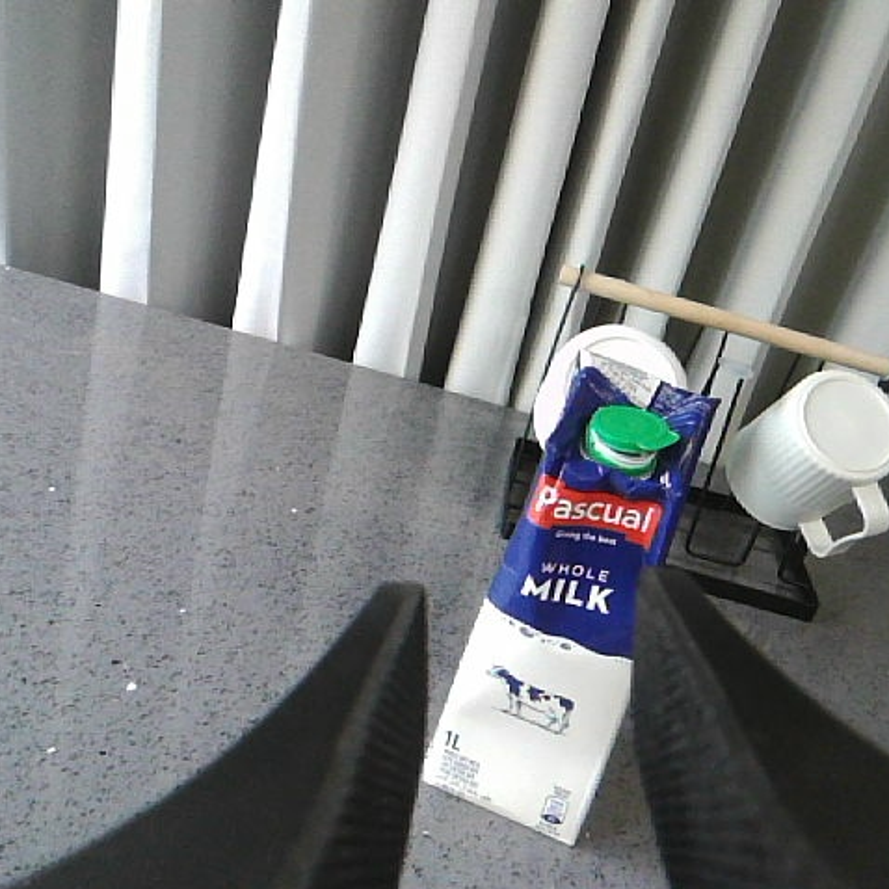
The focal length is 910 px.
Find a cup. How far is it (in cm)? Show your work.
Pixel: (817, 454)
Edge pixels: (776, 403), (882, 533)
Size in the image = √((882 - 776)² + (533 - 403)²) = 168 px
Real size ≈ 10.1 cm
Depth = focal length × real size / size in the image = 910 × 10.1 / 168 = 54.7 cm
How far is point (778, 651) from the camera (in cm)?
59.2
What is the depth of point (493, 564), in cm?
59.0
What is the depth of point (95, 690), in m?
0.42
